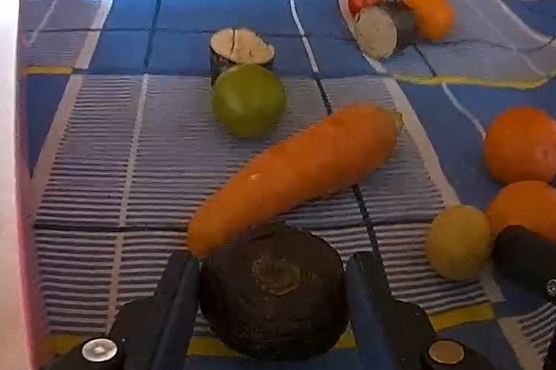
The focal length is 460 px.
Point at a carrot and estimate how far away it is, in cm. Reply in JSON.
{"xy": [297, 178], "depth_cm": 16.6}
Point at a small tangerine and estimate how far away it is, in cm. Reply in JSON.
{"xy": [433, 13], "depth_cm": 29.2}
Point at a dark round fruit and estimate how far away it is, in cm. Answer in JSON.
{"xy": [271, 302], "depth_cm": 11.8}
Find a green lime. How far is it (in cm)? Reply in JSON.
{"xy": [249, 99], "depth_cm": 19.5}
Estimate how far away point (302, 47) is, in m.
0.279
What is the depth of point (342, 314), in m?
0.121
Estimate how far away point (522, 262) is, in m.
0.131
